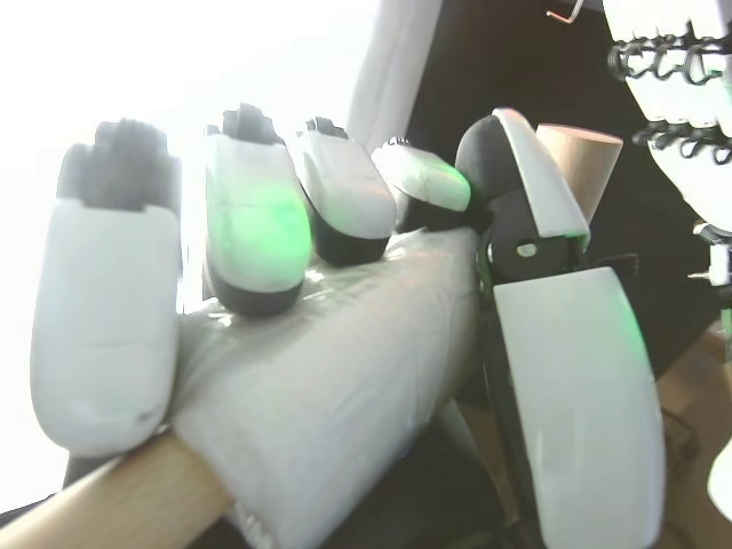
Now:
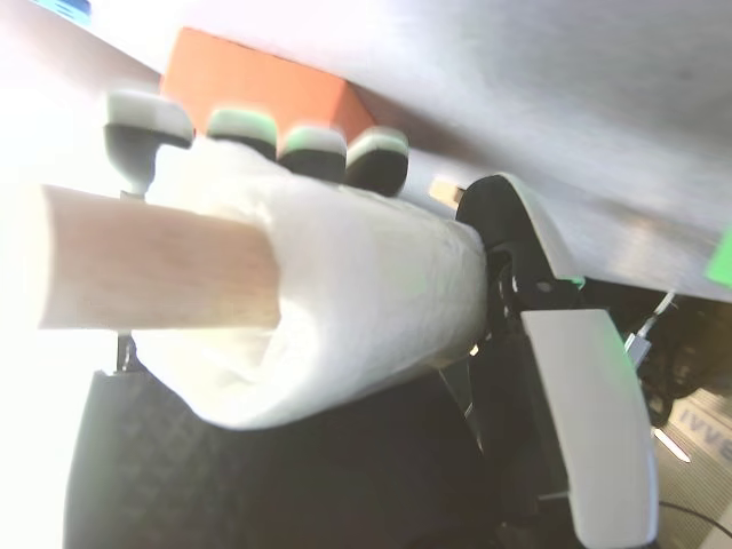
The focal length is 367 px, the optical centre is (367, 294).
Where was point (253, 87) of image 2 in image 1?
out of view
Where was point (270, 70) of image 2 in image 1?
out of view
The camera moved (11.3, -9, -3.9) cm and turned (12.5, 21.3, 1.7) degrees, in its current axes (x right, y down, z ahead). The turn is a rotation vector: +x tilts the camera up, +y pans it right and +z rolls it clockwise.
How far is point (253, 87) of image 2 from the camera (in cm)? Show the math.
Match in image 1: out of view, so can't triangulate
Depth by eye ≈ 17.3 cm
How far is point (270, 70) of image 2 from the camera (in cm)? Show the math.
Match in image 1: out of view, so can't triangulate
Depth by eye ≈ 16.9 cm
